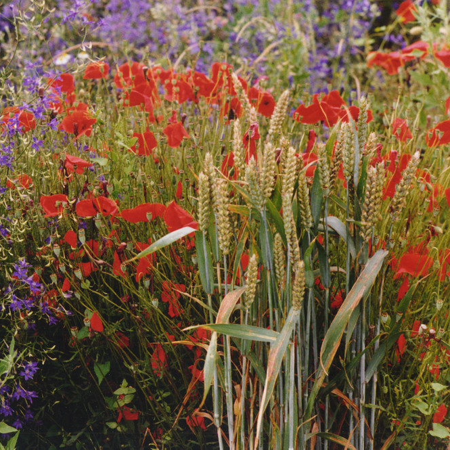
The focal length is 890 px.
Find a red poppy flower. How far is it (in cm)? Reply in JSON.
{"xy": [143, 212], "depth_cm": 108.8}
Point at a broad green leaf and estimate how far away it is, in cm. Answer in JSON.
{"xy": [344, 321], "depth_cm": 98.0}
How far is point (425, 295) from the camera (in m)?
1.181
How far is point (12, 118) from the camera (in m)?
1.193
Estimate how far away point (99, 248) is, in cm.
119.2
